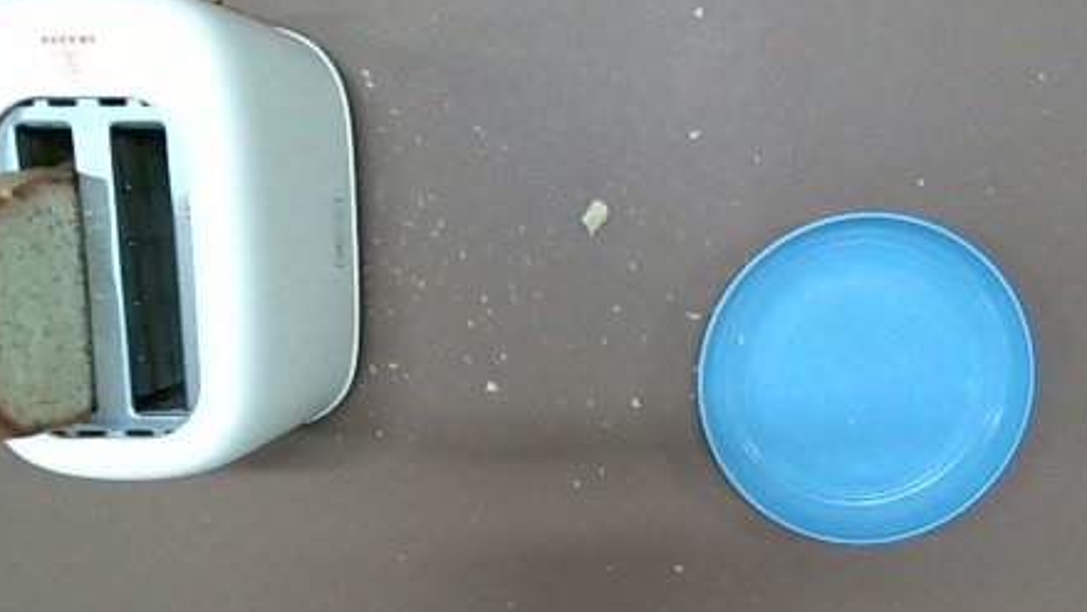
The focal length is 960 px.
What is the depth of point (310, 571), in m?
0.609
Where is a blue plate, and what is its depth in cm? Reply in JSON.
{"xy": [870, 367], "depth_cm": 58.1}
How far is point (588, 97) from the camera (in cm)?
56.3
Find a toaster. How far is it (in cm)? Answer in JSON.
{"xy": [196, 120], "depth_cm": 41.0}
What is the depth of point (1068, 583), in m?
0.606
